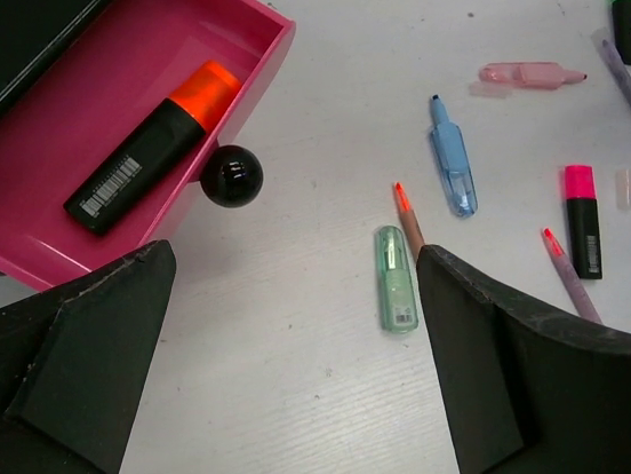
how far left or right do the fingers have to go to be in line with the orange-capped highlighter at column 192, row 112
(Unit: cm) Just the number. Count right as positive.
-5.4
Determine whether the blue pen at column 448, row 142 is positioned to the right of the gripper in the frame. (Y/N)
Y
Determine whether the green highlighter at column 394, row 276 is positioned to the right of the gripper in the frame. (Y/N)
Y
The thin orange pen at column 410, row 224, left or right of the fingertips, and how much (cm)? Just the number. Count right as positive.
9.0
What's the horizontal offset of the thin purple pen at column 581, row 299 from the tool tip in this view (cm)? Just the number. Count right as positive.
24.3
